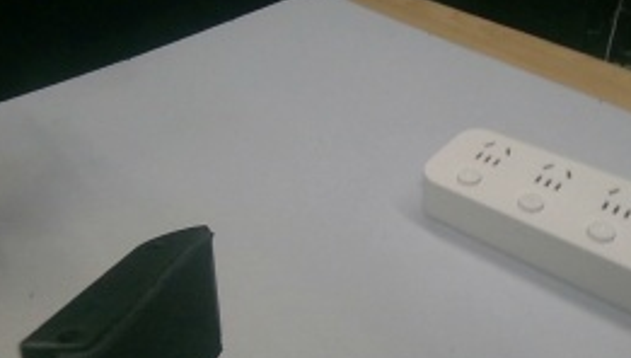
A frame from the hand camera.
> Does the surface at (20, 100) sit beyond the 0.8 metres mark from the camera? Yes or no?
no
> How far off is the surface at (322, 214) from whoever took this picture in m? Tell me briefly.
0.36 metres.
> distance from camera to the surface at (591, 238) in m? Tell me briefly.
0.26 metres.
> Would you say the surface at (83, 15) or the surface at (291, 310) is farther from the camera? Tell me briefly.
The surface at (83, 15) is deeper.
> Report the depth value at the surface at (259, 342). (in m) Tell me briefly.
Somewhere near 0.28 metres.
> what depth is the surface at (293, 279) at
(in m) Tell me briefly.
Around 0.32 metres.
